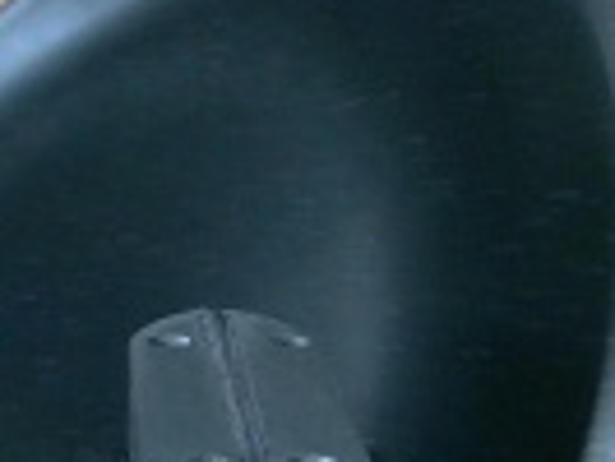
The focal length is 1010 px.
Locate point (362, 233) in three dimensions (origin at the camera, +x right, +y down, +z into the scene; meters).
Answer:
(0.009, 0.001, 0.172)

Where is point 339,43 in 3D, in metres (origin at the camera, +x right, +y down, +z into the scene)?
(0.005, -0.033, 0.187)

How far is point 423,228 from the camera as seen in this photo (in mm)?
160

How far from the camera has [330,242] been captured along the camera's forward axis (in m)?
0.177

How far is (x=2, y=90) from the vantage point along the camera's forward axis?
242 millimetres

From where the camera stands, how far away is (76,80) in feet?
0.764

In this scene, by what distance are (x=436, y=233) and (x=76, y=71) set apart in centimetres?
11.3

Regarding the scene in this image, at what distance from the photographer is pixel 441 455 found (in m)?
0.129

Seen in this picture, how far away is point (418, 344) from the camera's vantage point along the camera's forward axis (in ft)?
0.485

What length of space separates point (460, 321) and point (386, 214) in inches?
1.34

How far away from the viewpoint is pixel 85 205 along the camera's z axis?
223 millimetres

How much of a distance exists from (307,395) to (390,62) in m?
0.098

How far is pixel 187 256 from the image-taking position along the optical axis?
0.201m

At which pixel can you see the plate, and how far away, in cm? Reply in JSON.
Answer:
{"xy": [265, 108], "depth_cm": 19.9}
